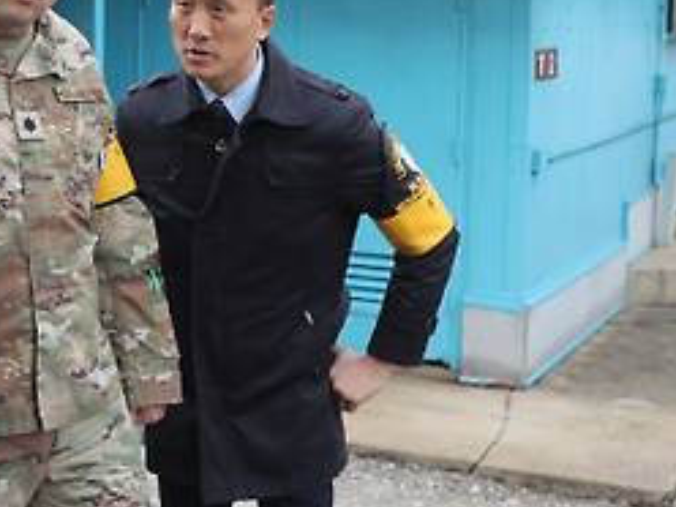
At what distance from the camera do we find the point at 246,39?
3.24 metres

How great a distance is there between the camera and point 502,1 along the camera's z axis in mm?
6918

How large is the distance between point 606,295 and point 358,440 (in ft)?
9.65

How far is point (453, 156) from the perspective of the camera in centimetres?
715

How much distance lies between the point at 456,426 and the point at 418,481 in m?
0.58

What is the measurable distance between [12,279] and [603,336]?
6.02 metres

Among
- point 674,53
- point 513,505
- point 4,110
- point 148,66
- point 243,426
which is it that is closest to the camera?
point 4,110

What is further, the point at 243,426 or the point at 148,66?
the point at 148,66

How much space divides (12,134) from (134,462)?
73 centimetres

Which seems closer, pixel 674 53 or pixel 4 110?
pixel 4 110

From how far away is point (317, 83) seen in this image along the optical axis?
3395mm

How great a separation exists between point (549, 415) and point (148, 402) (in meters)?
3.79

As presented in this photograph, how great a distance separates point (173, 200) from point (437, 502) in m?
2.69

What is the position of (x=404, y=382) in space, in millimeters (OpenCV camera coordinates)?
(308, 610, 7051)

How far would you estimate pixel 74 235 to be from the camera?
2.85 meters

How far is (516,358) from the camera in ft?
23.2

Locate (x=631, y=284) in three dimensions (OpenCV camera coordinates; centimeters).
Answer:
(182, 19, 945)

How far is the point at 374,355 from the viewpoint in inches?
135

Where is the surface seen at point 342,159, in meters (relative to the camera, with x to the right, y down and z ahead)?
(0.01, -0.22, 3.34)

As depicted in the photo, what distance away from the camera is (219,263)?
3.30 metres

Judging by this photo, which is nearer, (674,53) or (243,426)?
(243,426)

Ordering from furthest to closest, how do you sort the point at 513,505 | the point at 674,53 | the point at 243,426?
the point at 674,53 → the point at 513,505 → the point at 243,426

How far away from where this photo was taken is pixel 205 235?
3.30 metres
